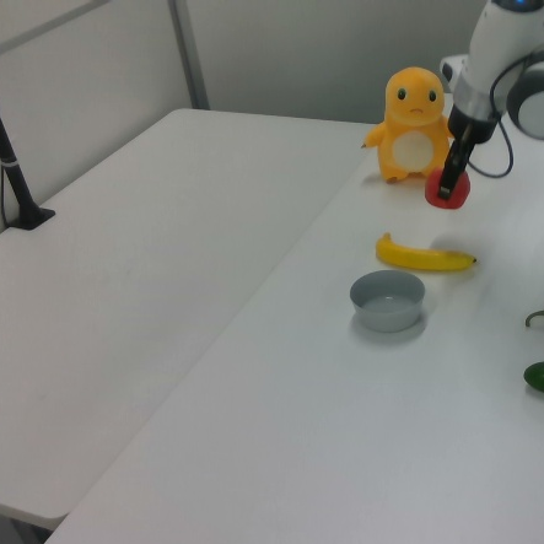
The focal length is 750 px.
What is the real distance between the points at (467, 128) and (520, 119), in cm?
15.7
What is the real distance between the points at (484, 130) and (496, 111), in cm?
4.5
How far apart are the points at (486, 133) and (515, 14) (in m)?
0.206
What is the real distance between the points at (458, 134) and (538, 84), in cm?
21.2
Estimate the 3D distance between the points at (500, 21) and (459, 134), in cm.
20.0
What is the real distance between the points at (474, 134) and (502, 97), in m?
0.080
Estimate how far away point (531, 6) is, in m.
0.995
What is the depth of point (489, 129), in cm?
115.1
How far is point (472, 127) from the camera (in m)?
1.142
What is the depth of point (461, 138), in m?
1.163
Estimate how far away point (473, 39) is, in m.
1.054
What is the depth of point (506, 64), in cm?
104.1
